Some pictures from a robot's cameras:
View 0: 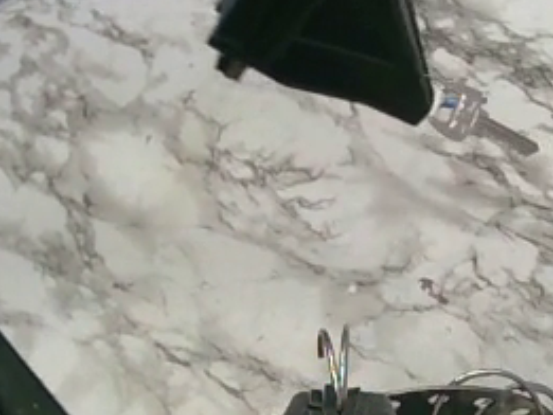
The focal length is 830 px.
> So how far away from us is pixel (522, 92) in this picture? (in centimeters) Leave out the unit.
59.7
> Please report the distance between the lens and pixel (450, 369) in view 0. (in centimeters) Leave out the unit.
46.2
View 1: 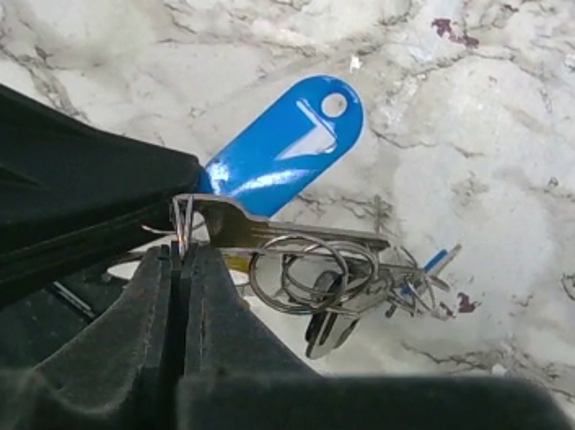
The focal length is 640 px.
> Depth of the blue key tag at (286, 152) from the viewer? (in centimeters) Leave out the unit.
15.7
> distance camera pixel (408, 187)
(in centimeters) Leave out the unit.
32.6
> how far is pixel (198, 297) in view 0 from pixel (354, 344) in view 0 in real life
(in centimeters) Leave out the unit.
11.1
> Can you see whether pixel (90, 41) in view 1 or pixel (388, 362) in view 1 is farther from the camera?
pixel (90, 41) in view 1
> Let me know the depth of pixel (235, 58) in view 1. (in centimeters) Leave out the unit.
36.1
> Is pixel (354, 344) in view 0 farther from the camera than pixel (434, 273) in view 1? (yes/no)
yes
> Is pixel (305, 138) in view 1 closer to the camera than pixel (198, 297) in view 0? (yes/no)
yes
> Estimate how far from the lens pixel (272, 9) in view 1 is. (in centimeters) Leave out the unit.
35.4
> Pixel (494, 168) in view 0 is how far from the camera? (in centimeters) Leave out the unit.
55.5
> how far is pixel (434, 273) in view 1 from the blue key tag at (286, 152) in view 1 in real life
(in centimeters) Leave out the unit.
18.2
